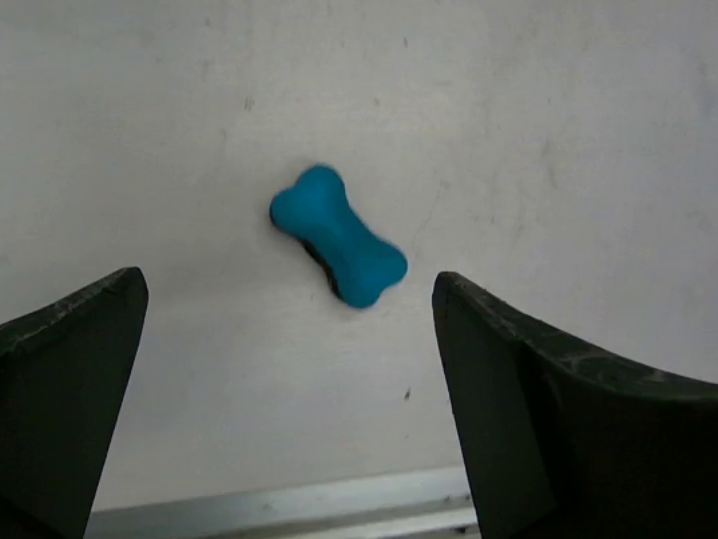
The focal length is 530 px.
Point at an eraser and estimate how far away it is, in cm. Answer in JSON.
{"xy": [338, 236], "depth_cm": 25.1}
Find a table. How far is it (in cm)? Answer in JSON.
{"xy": [531, 58], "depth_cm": 28.2}
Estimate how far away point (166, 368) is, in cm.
26.8
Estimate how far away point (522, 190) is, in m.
0.28
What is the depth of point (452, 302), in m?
0.13
